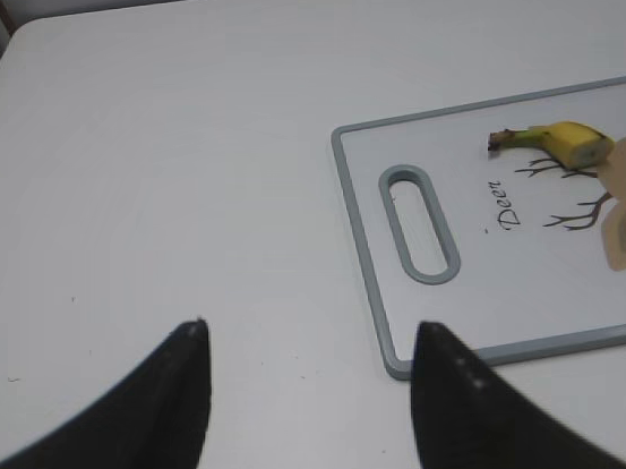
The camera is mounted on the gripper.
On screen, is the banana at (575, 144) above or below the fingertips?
above
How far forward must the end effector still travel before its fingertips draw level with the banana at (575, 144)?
29.6 cm
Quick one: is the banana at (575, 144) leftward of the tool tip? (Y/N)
N
